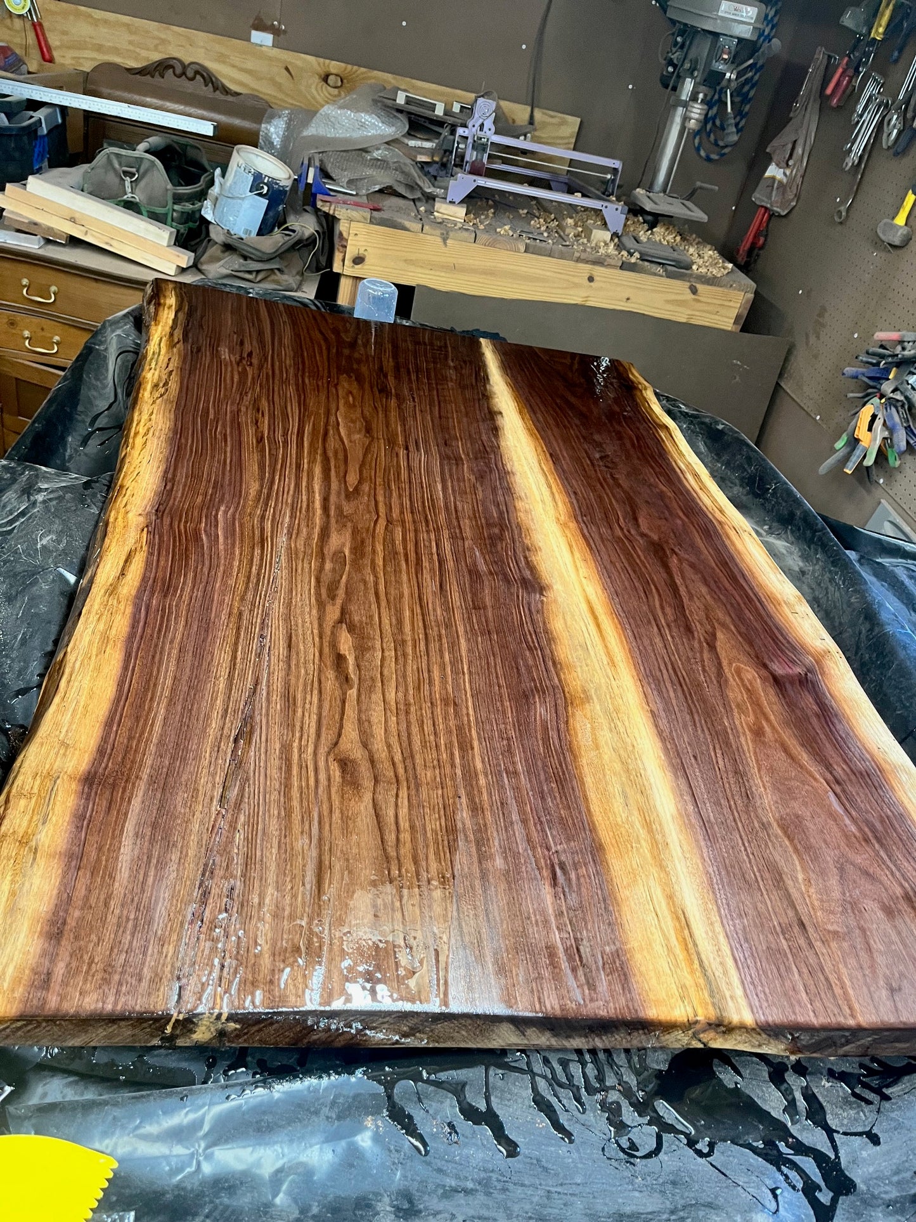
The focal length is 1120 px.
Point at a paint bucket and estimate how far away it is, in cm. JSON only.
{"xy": [251, 192], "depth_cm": 243.6}
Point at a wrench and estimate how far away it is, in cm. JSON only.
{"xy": [857, 179], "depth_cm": 246.2}
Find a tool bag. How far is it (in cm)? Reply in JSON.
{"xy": [155, 182], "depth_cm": 247.5}
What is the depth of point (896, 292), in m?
2.299
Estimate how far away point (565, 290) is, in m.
2.572
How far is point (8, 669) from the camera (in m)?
1.380
